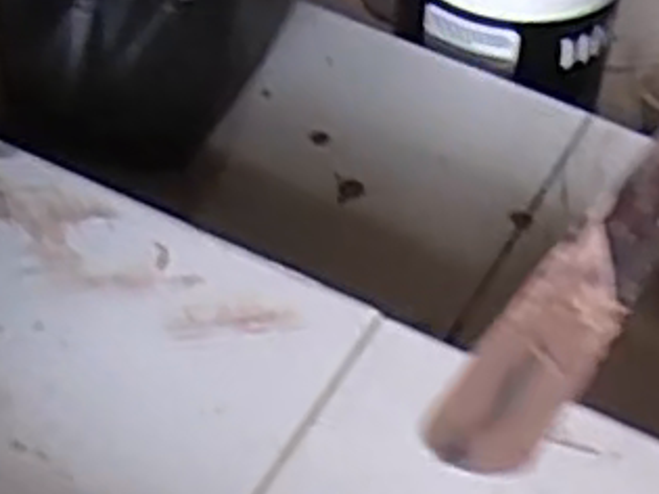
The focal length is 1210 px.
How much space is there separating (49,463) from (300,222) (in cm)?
28.9

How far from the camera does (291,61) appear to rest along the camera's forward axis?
81.3 centimetres

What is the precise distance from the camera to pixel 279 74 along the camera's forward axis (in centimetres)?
80.5

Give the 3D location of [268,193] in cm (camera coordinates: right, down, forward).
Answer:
(-3.6, -3.3, 74.8)

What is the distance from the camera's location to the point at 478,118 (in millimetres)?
797

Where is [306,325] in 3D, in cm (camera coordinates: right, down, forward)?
(-0.9, 3.3, 52.3)

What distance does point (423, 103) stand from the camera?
31.60 inches

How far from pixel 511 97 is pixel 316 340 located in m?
0.351

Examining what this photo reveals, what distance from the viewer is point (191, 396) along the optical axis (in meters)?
0.503

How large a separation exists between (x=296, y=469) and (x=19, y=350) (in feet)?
0.414

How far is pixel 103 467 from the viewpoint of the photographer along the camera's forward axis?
1.586 feet

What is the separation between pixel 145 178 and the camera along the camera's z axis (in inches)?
29.74

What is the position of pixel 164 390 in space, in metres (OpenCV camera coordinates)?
(-0.065, 0.057, 0.505)

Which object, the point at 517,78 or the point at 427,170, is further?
the point at 517,78

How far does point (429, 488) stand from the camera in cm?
46.8

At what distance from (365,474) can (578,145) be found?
36.9 centimetres

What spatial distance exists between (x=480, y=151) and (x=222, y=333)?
30.8 centimetres

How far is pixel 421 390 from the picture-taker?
0.496 m

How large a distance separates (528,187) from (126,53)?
0.257 meters
